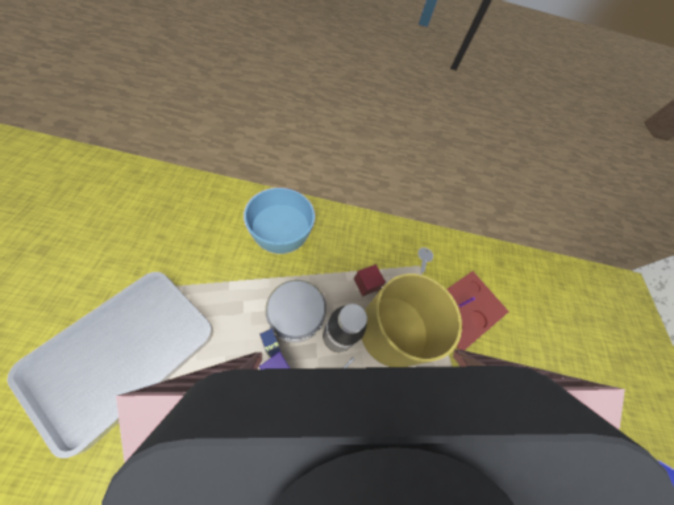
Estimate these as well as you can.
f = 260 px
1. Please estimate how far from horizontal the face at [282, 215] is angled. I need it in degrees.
0
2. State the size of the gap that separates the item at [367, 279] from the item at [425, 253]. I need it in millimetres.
84
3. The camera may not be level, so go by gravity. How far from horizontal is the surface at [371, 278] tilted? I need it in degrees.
1
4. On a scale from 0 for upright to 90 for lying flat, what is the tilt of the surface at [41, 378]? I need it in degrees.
90
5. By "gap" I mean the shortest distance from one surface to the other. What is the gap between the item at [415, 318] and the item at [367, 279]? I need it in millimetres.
12
